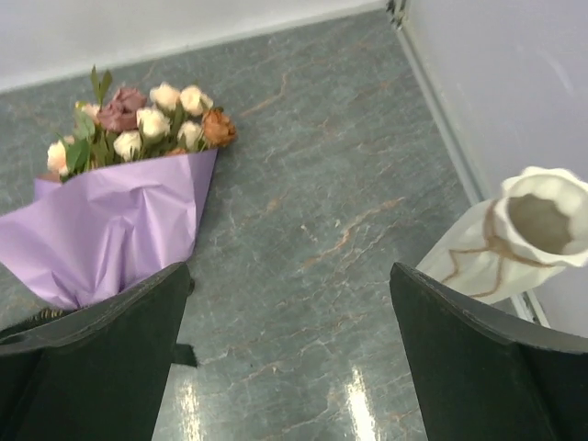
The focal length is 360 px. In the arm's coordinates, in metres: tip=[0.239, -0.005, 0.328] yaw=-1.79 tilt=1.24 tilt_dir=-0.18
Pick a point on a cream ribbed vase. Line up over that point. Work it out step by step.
Cream ribbed vase: at (514, 239)
Spot straight below the gripper: (315, 332)
Gap right in the picture ≈ 0.140 m
Gap up in the picture ≈ 0.038 m
Picture right, in the arm's axes = (cos(yaw), sin(yaw)) = (cos(-1.79), sin(-1.79)) = (-0.217, -0.976)
Picture up, in the arm's axes = (-sin(yaw), cos(yaw)) = (0.976, -0.217)
Move = gap right * picture right + gap up * picture up = 0.140 * (-0.217, -0.976) + 0.038 * (0.976, -0.217) = (0.007, -0.145) m
Target = tip + move = (0.239, -0.005) + (0.007, -0.145) = (0.246, -0.150) m
Length of the move = sqrt(0.007^2 + (-0.145)^2) = 0.145 m
Lined up before the move (within 0.02 m)? 0.145 >= 0.02, so no
